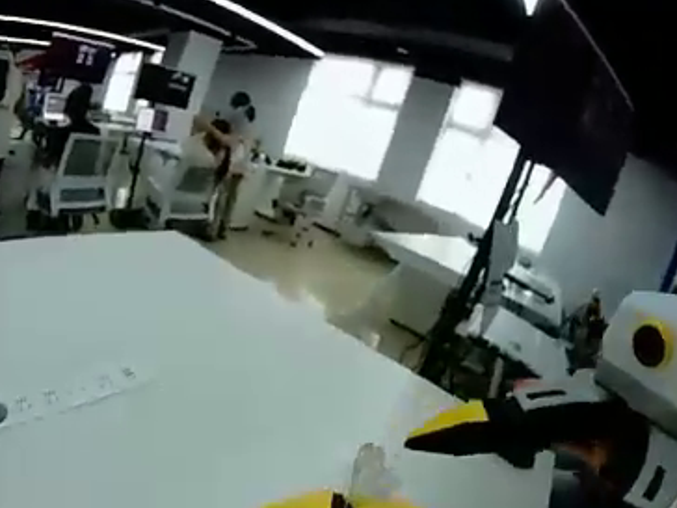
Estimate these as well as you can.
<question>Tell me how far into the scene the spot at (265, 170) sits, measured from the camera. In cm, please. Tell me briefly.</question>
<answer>The depth is 452 centimeters.</answer>
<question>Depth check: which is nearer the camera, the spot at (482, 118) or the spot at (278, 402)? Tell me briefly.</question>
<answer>the spot at (278, 402)</answer>
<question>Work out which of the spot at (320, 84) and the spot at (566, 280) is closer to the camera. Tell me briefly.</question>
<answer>The closer one is the spot at (566, 280).</answer>
